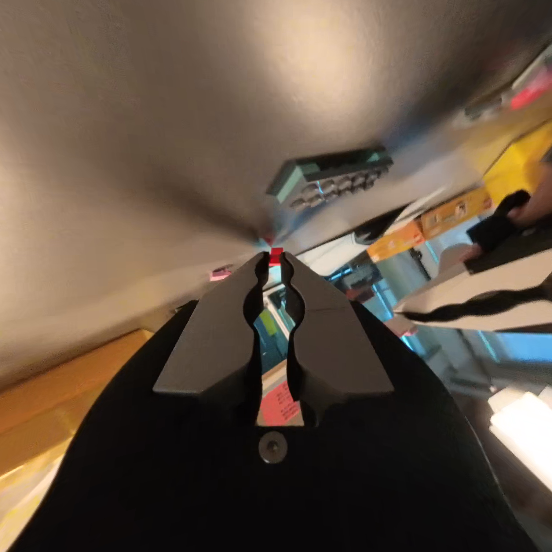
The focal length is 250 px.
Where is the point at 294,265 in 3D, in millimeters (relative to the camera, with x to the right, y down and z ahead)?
(9, -5, 118)

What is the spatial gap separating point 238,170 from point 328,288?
0.198 ft

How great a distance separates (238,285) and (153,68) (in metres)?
0.079

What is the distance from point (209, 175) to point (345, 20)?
1.48 inches

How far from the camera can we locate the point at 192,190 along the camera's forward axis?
0.062 metres

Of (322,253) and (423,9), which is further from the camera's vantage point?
(322,253)

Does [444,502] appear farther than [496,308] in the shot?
No

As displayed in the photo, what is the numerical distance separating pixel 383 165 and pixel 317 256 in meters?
0.231

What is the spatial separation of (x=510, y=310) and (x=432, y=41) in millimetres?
190

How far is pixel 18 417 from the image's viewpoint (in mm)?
160

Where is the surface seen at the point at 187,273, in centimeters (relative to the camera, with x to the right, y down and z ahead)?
(-4.5, -0.2, 12.4)

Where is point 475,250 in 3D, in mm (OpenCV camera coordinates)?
(144, -18, 179)

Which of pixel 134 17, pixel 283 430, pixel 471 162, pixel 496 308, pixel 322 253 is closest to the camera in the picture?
pixel 134 17

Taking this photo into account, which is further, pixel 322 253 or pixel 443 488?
pixel 322 253

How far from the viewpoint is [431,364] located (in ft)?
11.257

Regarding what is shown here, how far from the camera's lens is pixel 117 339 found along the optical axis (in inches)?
7.70

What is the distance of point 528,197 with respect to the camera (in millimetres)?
198

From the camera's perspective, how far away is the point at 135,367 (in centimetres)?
7.1

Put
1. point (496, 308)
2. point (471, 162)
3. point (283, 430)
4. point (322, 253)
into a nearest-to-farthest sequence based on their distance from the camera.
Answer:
point (283, 430), point (496, 308), point (471, 162), point (322, 253)

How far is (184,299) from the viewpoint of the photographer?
0.179 m

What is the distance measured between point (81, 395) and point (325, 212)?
20.2cm

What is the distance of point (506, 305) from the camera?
0.568 ft

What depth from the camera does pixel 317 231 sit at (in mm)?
188
